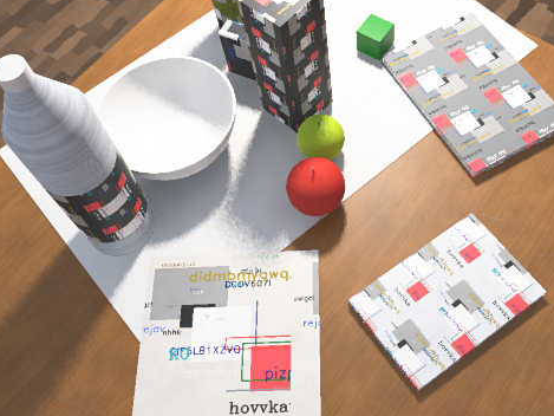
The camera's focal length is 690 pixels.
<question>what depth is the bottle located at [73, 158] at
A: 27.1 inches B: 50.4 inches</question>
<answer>A</answer>
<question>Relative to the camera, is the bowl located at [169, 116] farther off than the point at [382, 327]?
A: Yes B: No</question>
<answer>A</answer>
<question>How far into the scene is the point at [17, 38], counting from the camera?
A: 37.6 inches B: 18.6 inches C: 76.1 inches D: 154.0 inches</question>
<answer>C</answer>
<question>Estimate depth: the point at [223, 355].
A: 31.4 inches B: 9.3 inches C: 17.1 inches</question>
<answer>A</answer>
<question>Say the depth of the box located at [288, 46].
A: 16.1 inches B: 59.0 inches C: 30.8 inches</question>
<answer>C</answer>
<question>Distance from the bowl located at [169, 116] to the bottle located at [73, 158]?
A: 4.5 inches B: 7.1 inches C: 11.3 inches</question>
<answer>C</answer>
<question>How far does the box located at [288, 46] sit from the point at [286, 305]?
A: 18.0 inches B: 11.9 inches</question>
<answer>B</answer>
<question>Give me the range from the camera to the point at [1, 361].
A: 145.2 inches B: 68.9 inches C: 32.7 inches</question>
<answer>C</answer>
